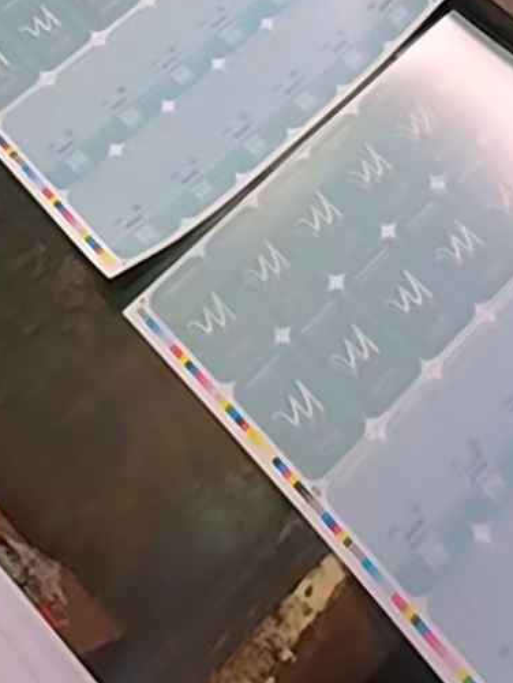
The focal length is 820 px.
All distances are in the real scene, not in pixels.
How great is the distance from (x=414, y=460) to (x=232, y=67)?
1.148 ft

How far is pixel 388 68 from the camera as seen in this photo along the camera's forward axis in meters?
0.641

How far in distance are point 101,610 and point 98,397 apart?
13.6 centimetres

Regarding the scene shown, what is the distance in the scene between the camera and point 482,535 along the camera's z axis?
0.517 m

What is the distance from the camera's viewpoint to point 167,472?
616 mm

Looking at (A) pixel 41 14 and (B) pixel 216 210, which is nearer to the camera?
(B) pixel 216 210

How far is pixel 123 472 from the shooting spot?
62.0cm

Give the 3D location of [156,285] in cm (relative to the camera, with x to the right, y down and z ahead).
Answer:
(-7.3, -4.5, 64.4)

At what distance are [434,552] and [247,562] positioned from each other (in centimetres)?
12.8

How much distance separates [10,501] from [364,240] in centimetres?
30.1

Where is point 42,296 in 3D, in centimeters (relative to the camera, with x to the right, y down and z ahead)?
(-15.8, -3.9, 65.9)

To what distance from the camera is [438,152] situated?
24.38 inches

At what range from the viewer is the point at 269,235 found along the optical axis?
0.632m

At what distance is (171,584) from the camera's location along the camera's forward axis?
1.956 ft

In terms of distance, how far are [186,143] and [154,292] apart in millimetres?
124

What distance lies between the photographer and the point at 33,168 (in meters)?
0.686

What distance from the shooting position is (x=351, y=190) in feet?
2.052

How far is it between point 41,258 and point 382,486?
31.3 cm

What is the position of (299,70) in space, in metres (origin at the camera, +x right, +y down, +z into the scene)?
(0.034, -0.224, 0.656)

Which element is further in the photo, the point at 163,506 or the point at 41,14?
the point at 41,14
